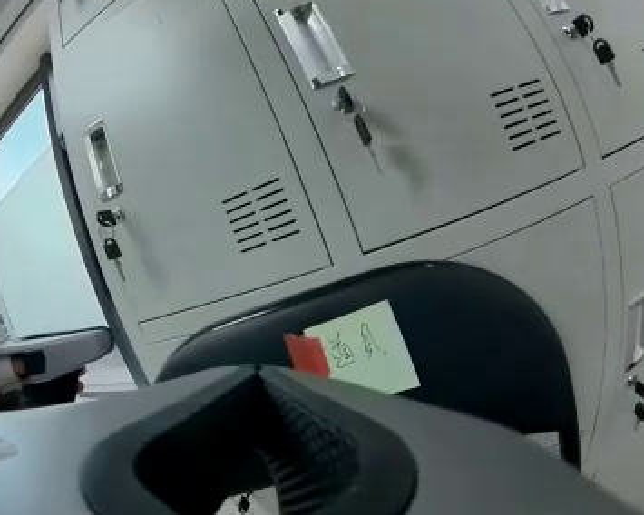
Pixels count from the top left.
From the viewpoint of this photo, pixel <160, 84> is 24.0 cm away.
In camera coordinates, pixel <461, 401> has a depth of 22.1 cm.
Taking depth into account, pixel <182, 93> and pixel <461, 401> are 40.6 cm apart.
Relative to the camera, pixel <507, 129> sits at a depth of 23.3 cm.
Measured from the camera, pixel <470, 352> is 22.2 cm away.
